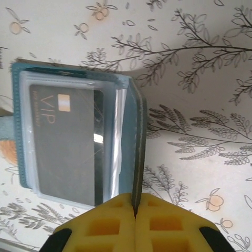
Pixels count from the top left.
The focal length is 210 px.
Find the depth of the dark card @ <67, 141>.
a. 7 cm b. 29 cm c. 14 cm d. 4 cm
c
How far do you reckon the point at <243, 89> is from the dark card @ <67, 141>?
a. 12 cm b. 24 cm c. 8 cm d. 17 cm
a
How far does the camera sit from the point at <38, 72>?
a. 9 cm b. 14 cm
b
